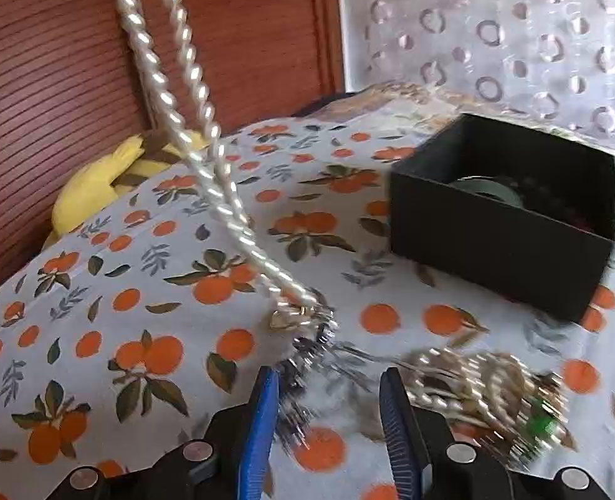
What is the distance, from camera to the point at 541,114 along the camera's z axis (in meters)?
1.662

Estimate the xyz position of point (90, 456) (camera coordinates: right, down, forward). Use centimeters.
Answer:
(-10.7, 9.6, 14.4)

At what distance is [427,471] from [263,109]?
118.4cm

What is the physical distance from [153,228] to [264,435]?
0.252m

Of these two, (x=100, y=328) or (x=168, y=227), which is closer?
(x=100, y=328)

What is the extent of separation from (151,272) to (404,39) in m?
2.163

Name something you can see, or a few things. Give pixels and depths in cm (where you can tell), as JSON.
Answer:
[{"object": "black box", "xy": [503, 212], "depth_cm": 16.6}, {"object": "necklace", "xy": [223, 206]}, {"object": "wooden wardrobe", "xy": [19, 82]}]

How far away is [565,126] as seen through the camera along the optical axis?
1605 mm

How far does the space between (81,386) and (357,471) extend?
0.155m

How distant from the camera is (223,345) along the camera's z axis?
192 millimetres

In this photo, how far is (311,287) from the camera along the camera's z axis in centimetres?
21.9

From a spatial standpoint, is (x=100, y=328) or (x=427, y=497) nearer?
(x=427, y=497)

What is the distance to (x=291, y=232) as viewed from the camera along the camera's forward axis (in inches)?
10.44

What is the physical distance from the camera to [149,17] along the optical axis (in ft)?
2.368

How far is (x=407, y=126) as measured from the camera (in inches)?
42.80

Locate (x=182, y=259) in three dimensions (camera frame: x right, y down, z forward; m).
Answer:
(-0.087, 0.006, 0.258)

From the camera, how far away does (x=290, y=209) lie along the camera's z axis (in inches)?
11.36

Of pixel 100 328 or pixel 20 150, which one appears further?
pixel 20 150
